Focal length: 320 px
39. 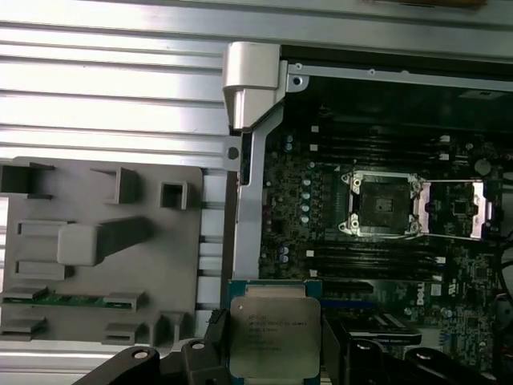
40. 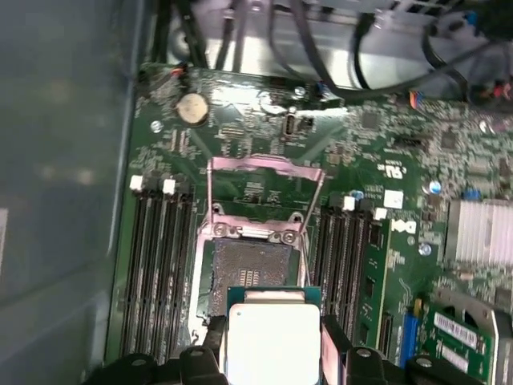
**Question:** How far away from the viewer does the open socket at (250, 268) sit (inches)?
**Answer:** 8.5 inches.

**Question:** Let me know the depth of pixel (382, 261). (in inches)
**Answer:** 7.5 inches.

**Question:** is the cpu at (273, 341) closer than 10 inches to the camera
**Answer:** Yes.

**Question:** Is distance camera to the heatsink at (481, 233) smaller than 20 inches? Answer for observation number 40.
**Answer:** Yes.

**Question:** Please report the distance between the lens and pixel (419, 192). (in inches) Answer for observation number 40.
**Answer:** 8.8 inches.

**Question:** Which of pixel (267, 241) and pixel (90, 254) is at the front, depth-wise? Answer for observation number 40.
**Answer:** Pixel (90, 254).

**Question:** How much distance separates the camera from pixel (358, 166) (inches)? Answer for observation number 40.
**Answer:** 8.7 inches.

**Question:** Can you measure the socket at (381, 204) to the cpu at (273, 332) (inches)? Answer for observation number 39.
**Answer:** 10.2 inches.

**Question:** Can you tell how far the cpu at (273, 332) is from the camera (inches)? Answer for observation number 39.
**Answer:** 5.9 inches.

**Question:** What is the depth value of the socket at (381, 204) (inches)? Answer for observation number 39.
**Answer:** 14.3 inches.

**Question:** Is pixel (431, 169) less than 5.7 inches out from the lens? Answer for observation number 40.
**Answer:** No.

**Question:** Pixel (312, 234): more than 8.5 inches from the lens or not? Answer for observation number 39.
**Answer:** Yes.

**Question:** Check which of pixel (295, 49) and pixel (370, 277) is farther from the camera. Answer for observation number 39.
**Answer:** Pixel (370, 277).

